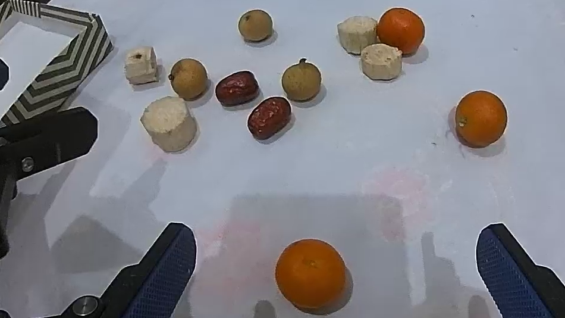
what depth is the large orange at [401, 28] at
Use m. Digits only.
0.240
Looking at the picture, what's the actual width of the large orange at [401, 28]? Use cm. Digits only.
3.2
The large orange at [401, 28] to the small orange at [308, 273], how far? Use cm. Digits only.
16.9
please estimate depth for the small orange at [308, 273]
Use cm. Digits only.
14.7
